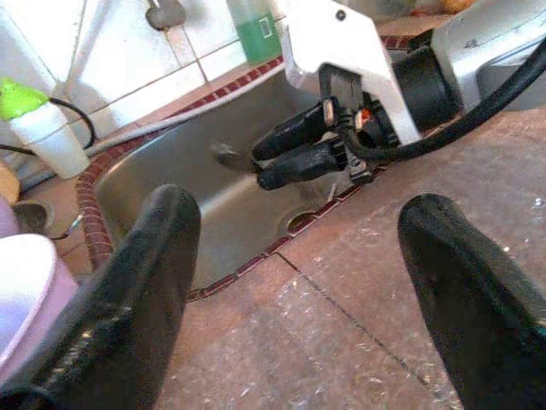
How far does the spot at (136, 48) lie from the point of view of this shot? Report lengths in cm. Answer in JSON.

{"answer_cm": 48.1}

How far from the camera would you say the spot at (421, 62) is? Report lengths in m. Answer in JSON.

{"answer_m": 0.185}

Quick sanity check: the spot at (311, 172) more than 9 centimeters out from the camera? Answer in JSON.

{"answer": true}

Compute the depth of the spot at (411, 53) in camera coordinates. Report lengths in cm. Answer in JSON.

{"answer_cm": 19.5}

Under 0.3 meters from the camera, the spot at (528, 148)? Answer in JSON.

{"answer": true}

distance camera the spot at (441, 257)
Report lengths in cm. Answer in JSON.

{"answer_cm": 8.0}

